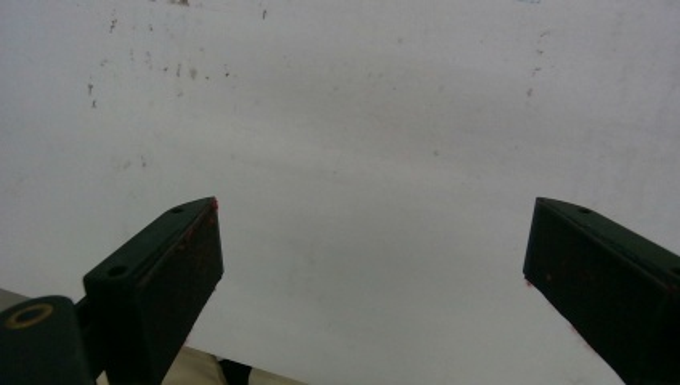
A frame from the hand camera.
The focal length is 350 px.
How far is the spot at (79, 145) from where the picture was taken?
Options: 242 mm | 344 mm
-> 242 mm
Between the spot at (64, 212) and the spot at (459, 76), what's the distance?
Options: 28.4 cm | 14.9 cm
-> 28.4 cm
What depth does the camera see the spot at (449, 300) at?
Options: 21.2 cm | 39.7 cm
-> 21.2 cm
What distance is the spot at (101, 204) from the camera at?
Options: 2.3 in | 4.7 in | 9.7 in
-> 9.7 in
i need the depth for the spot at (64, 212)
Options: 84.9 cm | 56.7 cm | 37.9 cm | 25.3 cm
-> 25.3 cm
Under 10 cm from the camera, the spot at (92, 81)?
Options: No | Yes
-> No
